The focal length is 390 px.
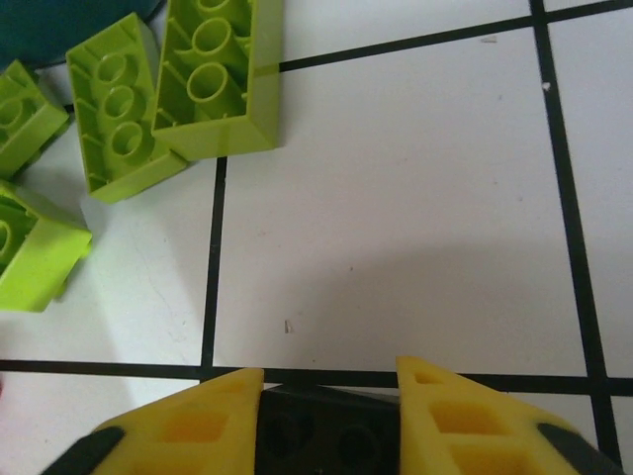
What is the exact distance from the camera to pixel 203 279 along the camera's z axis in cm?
12.1

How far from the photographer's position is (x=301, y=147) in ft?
0.40

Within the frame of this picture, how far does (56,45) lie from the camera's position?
0.482 feet

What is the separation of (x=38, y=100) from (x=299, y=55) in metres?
0.10

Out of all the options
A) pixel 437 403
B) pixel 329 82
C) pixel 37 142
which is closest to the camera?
pixel 437 403

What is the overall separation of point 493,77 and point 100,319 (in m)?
0.14

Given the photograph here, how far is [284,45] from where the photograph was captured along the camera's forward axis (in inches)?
5.31

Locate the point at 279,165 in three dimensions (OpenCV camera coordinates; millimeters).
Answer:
(-12, -24, 124)

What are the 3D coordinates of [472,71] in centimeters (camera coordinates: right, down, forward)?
(4.6, -5.0, 11.4)

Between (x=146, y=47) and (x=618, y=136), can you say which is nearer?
(x=618, y=136)

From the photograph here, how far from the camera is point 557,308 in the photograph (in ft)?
0.30

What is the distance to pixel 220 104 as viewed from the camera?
4.41 inches

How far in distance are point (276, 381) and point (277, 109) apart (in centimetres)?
8.2

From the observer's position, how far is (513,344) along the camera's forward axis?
3.69 inches

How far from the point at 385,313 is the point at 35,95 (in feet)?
0.50

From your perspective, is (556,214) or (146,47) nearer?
(556,214)

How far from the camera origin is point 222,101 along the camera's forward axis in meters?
0.11
